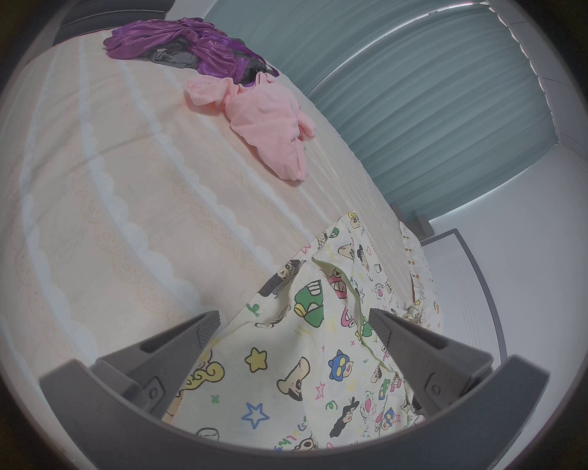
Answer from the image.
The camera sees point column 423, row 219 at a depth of 131.1cm.
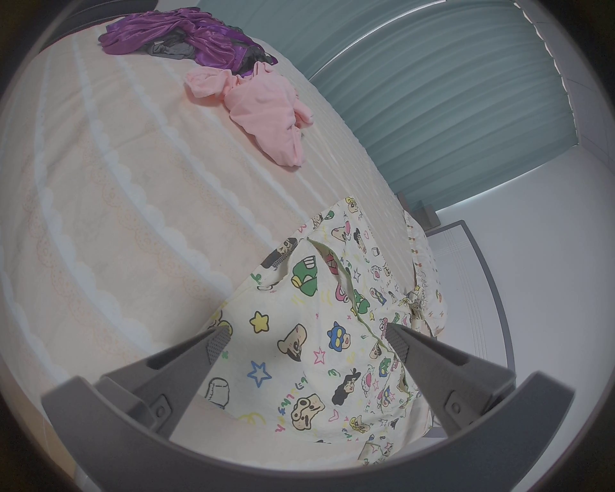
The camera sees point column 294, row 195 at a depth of 25.8cm.
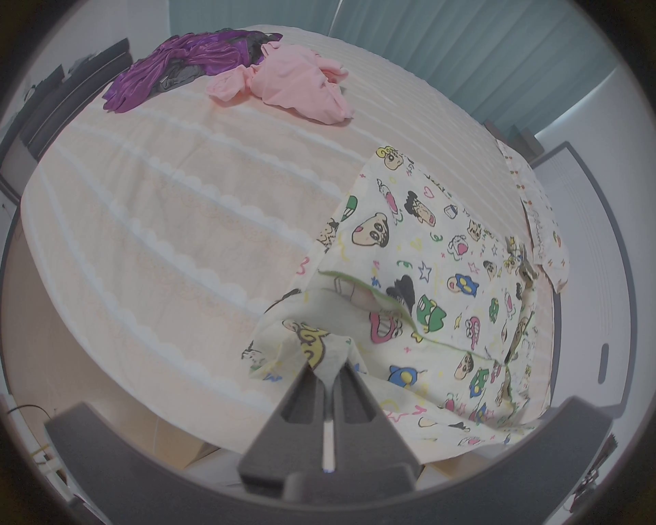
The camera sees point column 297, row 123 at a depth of 22.4cm.
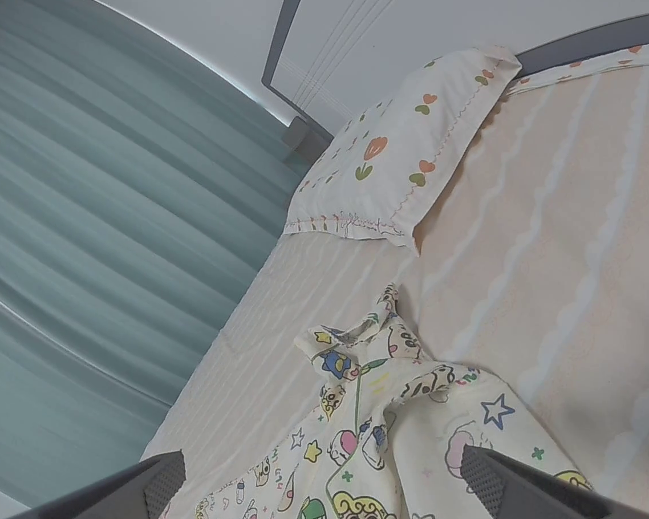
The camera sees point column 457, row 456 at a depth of 15.6cm.
